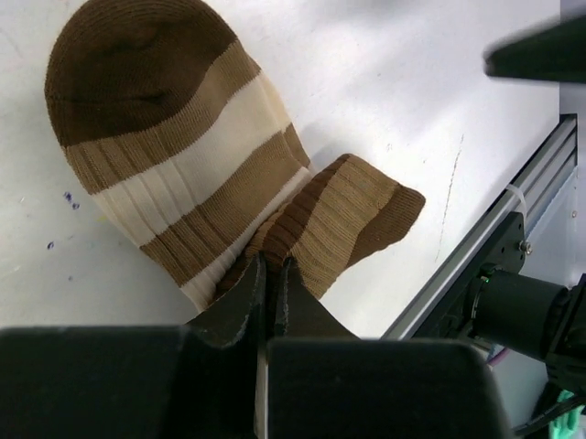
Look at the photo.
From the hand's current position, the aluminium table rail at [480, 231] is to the right.
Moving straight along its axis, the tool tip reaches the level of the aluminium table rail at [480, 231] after 4.7 in.
